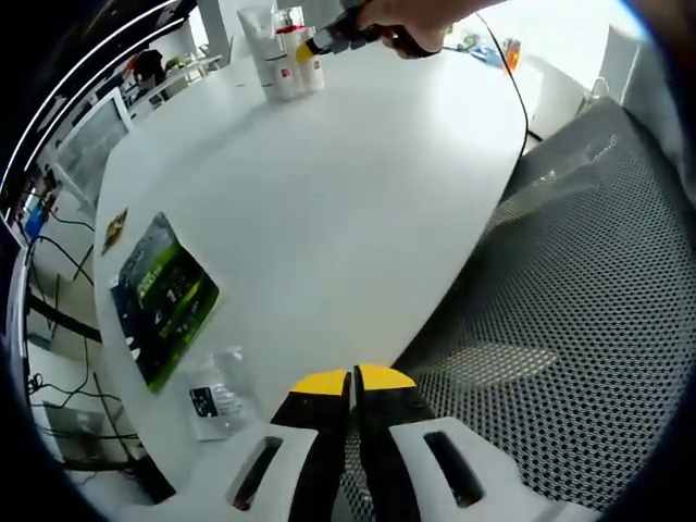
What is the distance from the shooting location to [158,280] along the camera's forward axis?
0.155m

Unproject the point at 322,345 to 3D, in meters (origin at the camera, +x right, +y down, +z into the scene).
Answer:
(-0.019, 0.052, 0.134)

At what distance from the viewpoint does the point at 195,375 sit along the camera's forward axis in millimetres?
123

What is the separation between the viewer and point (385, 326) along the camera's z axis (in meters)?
0.137

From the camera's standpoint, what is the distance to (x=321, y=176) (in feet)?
0.651

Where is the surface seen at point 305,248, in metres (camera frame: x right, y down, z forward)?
(-0.035, -0.009, 0.165)

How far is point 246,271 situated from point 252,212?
2.21 inches

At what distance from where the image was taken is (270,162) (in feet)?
0.705

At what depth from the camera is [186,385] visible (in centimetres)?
11.9

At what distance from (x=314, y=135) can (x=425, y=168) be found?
12.9 centimetres

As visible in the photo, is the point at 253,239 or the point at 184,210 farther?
the point at 184,210

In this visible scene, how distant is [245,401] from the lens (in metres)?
0.117

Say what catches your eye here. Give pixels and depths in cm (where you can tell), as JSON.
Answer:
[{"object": "green-and-black printed card", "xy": [163, 299], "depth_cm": 14.7}, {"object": "skincare products", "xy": [285, 54]}, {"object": "small clear plastic packet", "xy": [218, 394]}, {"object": "white table", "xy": [326, 196], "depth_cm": 18.7}]

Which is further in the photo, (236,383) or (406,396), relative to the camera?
(236,383)

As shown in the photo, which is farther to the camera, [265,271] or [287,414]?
[265,271]

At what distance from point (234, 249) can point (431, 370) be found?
168 millimetres

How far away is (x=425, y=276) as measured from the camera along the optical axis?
5.94 inches

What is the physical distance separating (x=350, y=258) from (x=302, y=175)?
98mm
